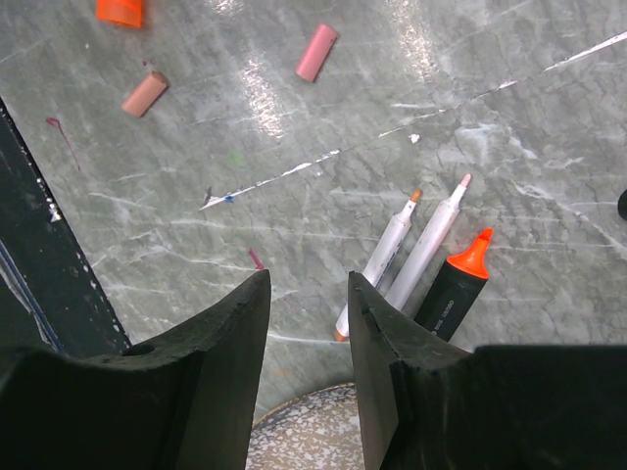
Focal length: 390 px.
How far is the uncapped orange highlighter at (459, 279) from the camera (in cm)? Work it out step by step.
Actual size ≈ 2.7 cm
Edges: (441, 268), (480, 292)
Size in pixels = sqrt((480 - 441)^2 + (292 - 268)^2) = 46 px
Distance from the camera = focal length * actual size / size in pixels = 390 * 2.7 / 46 = 22.9 cm
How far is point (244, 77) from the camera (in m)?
0.235
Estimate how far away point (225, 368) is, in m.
0.086
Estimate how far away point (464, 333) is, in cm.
25.3
